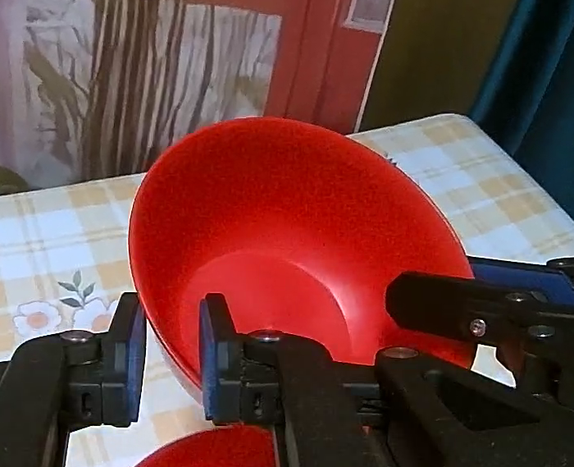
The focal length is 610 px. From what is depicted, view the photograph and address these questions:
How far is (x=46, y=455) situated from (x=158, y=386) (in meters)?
0.257

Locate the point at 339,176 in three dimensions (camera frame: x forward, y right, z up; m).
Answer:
(0.224, 0.019, 0.021)

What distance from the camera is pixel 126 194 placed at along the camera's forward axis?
0.409 m

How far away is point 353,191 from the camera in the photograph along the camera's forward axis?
0.225 m

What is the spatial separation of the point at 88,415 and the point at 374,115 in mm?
511

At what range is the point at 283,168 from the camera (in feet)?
0.722

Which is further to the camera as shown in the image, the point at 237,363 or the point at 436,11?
the point at 436,11

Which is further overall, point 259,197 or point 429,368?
point 259,197

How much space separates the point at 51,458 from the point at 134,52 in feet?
1.259

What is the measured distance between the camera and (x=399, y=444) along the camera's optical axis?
0.084 meters

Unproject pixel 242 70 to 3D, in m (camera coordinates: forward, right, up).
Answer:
(0.453, -0.033, 0.124)

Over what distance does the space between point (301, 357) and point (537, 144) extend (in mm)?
567

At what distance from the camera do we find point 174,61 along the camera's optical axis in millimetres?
426

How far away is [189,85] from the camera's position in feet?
1.464

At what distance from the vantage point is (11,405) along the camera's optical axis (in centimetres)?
7.4

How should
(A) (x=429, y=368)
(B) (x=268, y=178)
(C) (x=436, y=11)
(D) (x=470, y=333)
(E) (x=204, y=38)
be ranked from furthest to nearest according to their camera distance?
1. (C) (x=436, y=11)
2. (E) (x=204, y=38)
3. (B) (x=268, y=178)
4. (D) (x=470, y=333)
5. (A) (x=429, y=368)

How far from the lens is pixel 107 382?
0.095m

